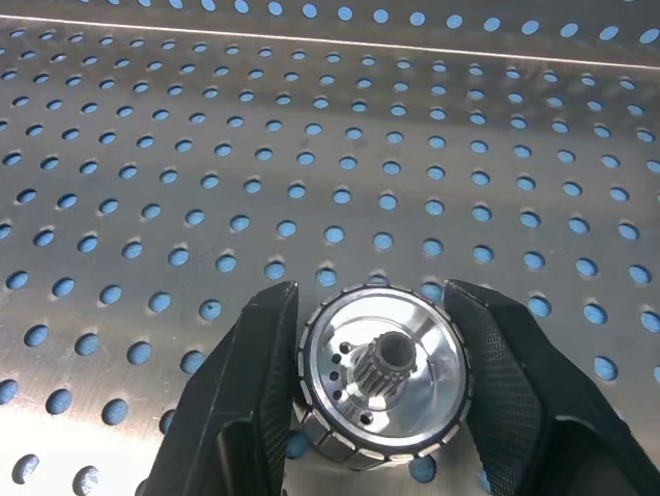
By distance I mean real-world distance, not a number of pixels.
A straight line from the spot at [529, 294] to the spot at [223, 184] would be 10.4 cm long.
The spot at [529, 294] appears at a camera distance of 12.1 cm.
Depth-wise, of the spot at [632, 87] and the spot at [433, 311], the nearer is the spot at [433, 311].
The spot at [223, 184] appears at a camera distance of 14.0 cm.
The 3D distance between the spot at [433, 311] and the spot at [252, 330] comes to 4.0 cm.
